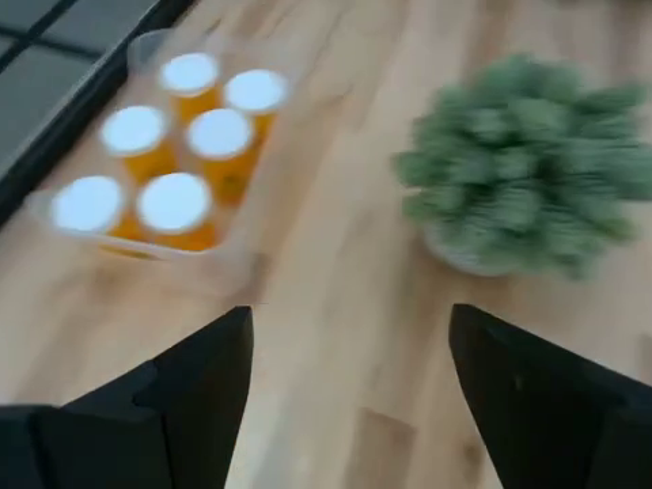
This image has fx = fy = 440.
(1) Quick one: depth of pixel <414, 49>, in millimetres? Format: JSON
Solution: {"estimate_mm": 486}
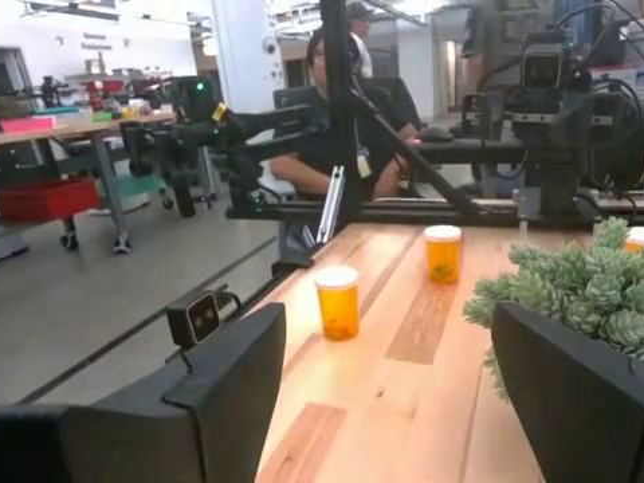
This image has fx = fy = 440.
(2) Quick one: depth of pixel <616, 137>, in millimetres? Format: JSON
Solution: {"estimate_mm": 489}
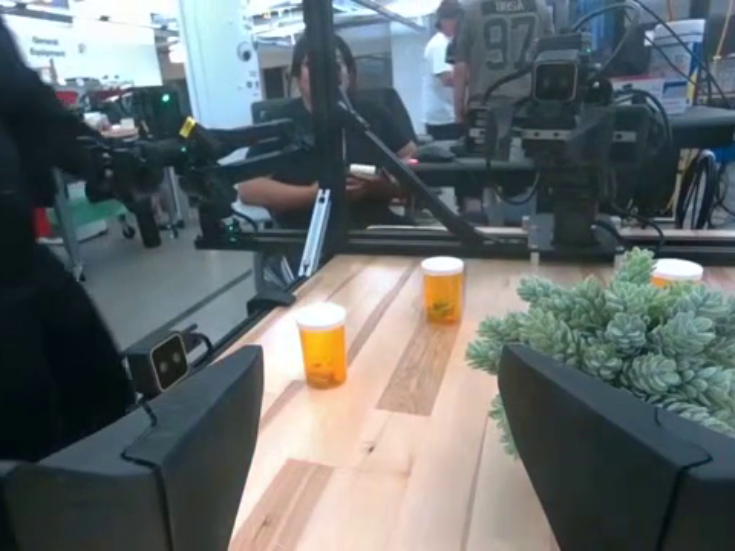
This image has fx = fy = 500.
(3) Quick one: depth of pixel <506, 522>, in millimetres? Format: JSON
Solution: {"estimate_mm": 304}
